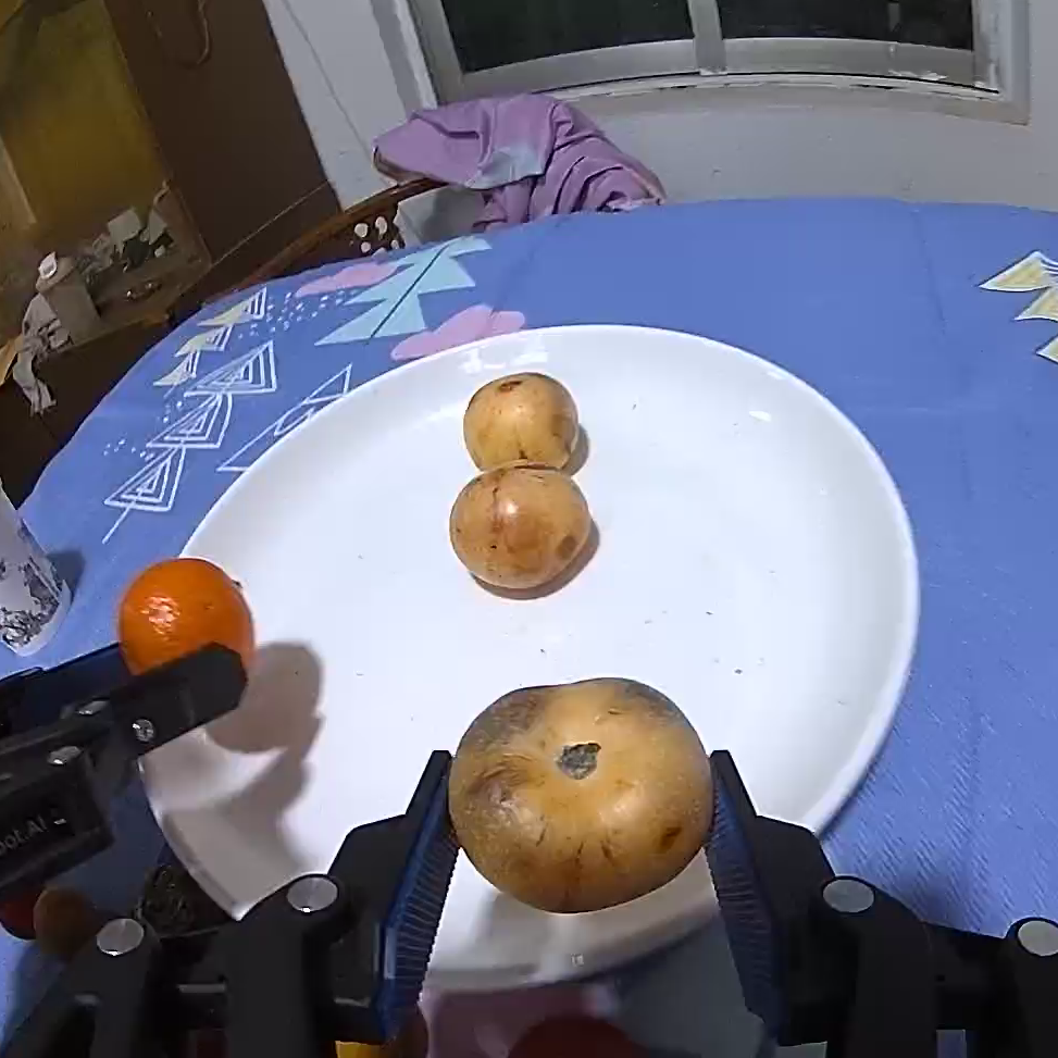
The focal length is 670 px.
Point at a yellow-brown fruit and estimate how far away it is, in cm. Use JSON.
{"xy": [581, 794], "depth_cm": 9.6}
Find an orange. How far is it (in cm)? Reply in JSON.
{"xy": [186, 614], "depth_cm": 15.8}
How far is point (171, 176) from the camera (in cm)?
78.6
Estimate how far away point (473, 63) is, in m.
1.05
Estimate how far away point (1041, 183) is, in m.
0.84
